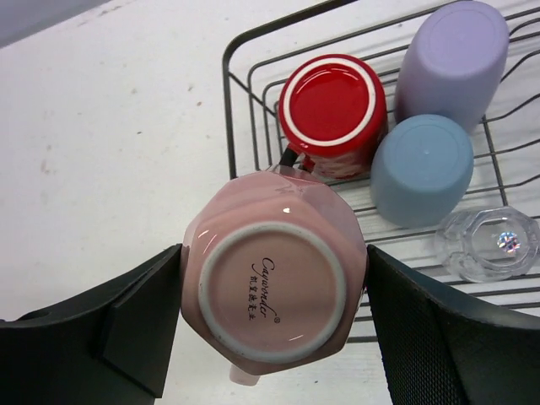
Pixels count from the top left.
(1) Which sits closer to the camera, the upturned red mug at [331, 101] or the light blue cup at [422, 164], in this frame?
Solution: the light blue cup
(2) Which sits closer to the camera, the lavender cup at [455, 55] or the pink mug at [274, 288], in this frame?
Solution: the pink mug
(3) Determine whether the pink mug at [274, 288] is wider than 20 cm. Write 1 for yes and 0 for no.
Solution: 0
